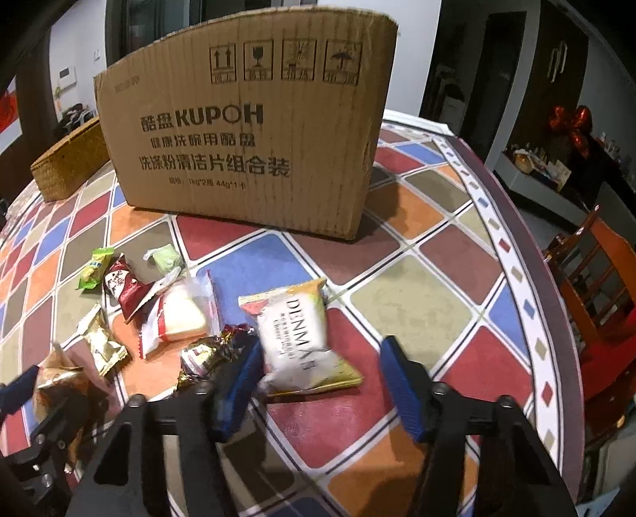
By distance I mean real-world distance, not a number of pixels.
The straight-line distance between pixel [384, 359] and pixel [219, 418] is eight centimetres.
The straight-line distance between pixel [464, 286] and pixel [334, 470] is fifteen centimetres.
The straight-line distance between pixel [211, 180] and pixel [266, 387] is fourteen centimetres.
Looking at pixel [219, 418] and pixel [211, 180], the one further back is pixel [211, 180].
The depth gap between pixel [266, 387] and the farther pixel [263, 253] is seven centimetres.
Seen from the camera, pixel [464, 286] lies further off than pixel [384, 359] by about five centimetres.
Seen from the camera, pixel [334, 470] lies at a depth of nine centimetres.
